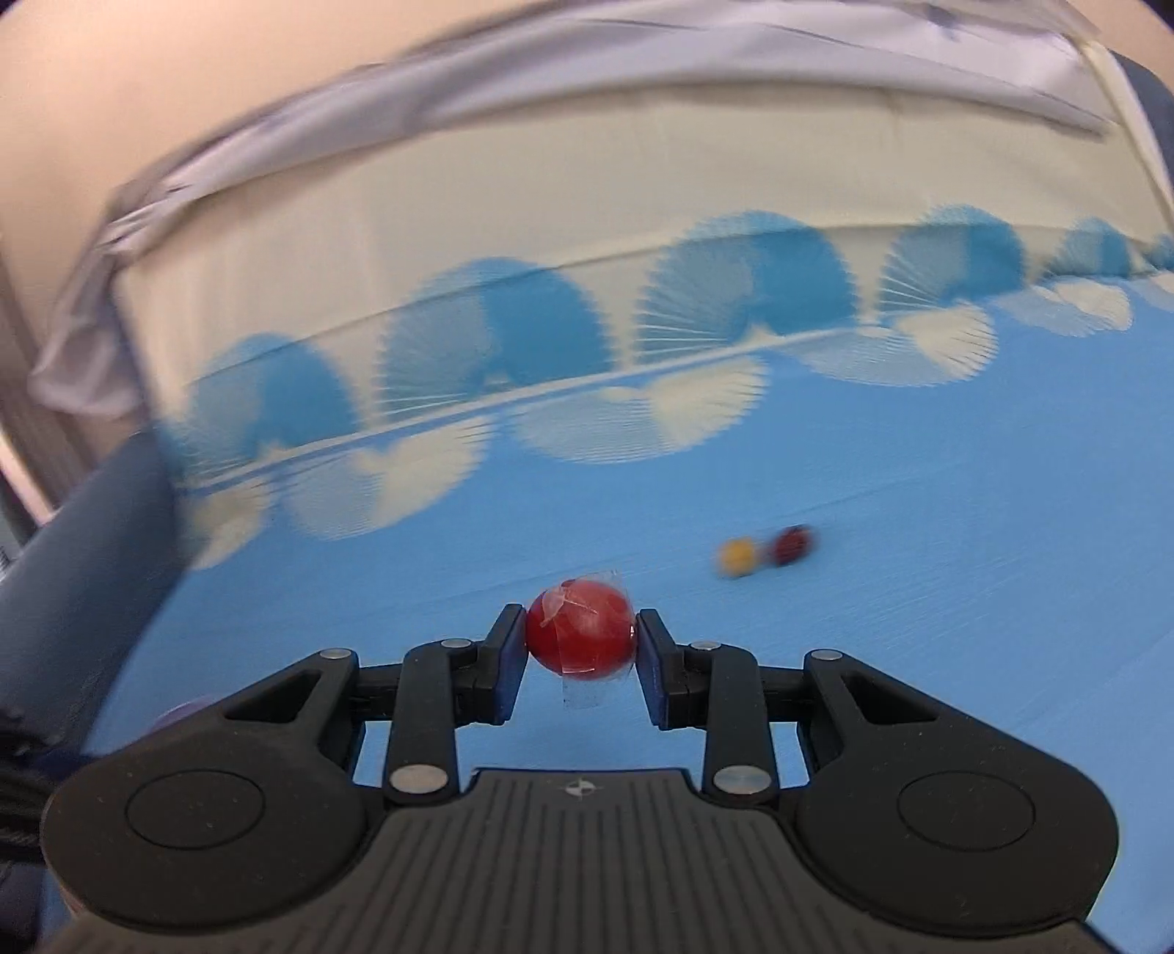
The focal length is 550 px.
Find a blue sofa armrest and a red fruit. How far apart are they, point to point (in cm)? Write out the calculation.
Blue sofa armrest: at (111, 521), depth ≈ 48.0 cm
Red fruit: at (580, 624), depth ≈ 13.3 cm
Gap across the image ≈ 56.8 cm
Depth gap = 48.0 - 13.3 = 34.7 cm
Distance = √(gap across the image² + depth gap²) = √(56.8² + 34.7²) = 66.6 cm
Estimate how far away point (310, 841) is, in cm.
4.3
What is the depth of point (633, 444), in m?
0.52
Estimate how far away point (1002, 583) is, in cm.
27.1
